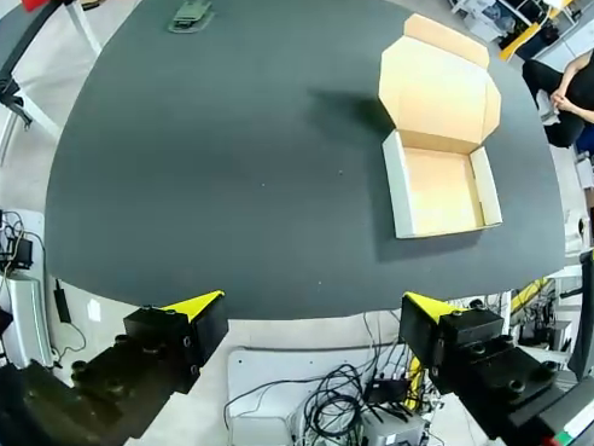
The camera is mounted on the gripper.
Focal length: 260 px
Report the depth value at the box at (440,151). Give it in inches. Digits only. 14.2
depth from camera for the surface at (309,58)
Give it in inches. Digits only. 13.9
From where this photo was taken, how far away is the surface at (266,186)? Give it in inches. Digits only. 12.1
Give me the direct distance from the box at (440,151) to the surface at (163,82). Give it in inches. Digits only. 17.9
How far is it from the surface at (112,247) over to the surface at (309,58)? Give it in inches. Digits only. 15.8
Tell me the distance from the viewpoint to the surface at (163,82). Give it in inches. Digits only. 12.0
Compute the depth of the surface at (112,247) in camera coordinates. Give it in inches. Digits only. 10.3
